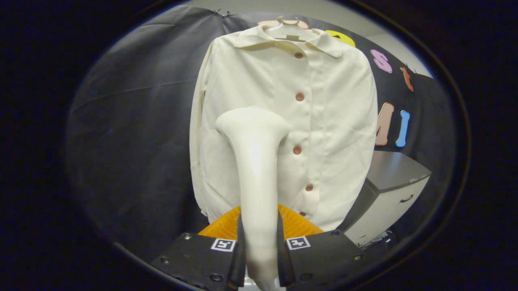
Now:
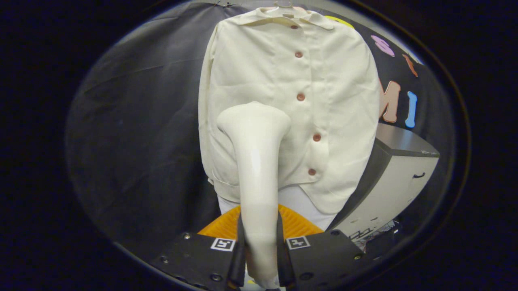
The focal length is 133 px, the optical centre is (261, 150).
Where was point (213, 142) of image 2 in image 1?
[206, 185]
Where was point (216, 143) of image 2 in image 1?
[207, 184]
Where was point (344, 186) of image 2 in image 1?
[332, 221]
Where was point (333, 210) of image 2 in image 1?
hidden
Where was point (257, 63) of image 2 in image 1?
[253, 106]
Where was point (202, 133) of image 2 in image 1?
[194, 173]
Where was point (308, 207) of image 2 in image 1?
hidden
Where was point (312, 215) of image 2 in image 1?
hidden
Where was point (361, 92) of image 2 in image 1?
[359, 139]
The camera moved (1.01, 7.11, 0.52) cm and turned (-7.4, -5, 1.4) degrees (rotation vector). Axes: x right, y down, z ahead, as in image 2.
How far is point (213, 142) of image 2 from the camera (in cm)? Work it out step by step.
Same point in image 1: (206, 185)
Lens distortion: too large to triangulate
Estimated depth ≈ 25.8 cm
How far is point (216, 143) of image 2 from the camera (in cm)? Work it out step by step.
Same point in image 1: (207, 184)
Lens distortion: too large to triangulate
Estimated depth ≈ 25.8 cm
